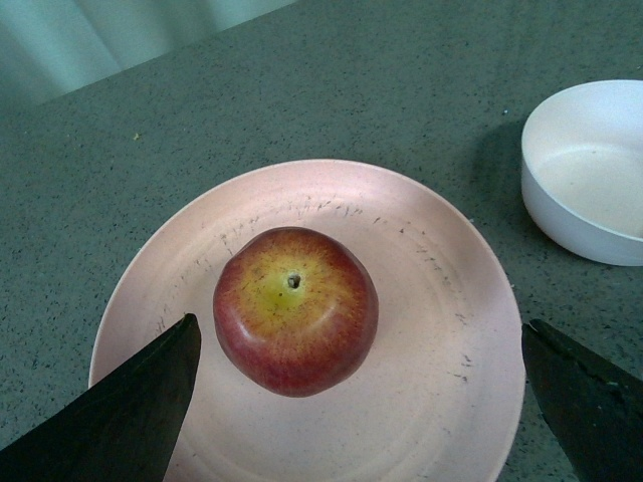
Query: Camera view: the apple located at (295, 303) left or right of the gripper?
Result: Left
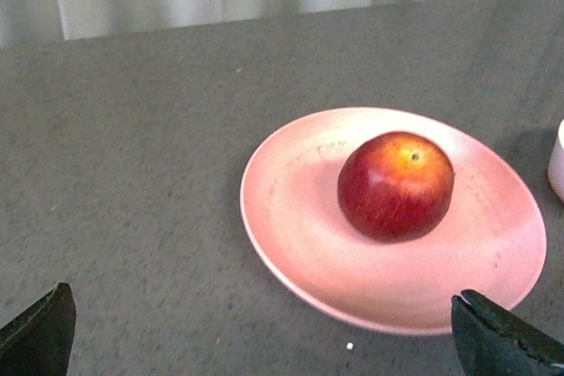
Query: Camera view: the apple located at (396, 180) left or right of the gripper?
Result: Right
